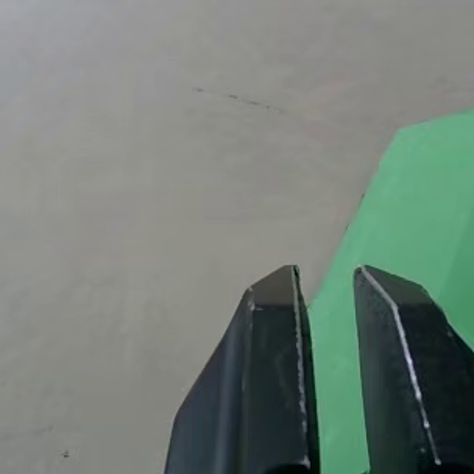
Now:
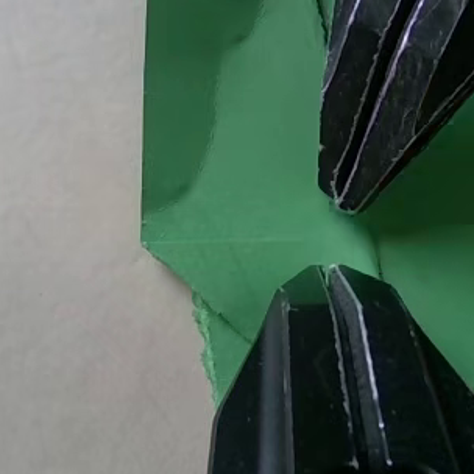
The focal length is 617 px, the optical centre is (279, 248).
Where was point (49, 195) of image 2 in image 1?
[189, 301]
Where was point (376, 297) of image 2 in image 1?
on the gripper
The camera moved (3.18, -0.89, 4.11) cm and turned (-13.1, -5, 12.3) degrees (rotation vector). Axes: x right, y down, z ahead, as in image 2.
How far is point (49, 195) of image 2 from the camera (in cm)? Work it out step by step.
Match in image 1: (189, 301)
Lens distortion: small
With the camera's turn undone = (189, 301) rotated by (13.1, 5, -12.3) degrees = (241, 173)
Shift in x = 241 - 49 = 192 px
Pixels from centre = 241 - 279 = -38 px
Depth = (focal length * move right - pixels from centre * move ahead) / shift = (617 * 3.18 - (-38) * 4.11) / 192 = (1962.06 - (-156.18)) / 192 = 2118.24 / 192 = 11.0 cm
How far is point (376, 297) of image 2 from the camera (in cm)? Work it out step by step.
Match in image 1: it moves with the camera, so can't triangulate
Estimated depth ~ 7.9 cm
